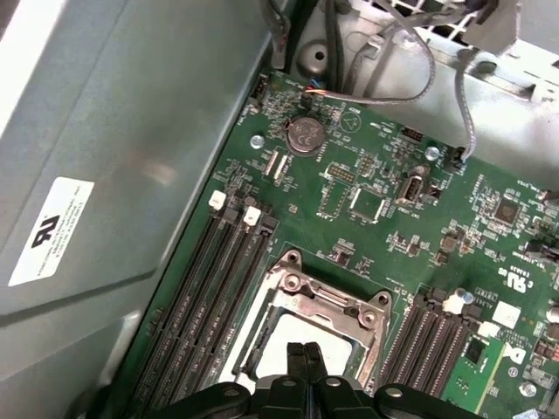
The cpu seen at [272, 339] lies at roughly 186 mm from the camera.
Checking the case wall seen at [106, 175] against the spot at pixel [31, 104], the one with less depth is the spot at pixel [31, 104].
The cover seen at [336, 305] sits 190 mm from the camera.
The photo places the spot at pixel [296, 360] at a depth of 132 mm.
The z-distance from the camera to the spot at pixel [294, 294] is 191 mm.
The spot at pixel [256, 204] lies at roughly 199 mm from the camera.
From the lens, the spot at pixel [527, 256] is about 194 mm away.
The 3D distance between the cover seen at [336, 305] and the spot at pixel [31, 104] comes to 163 mm.
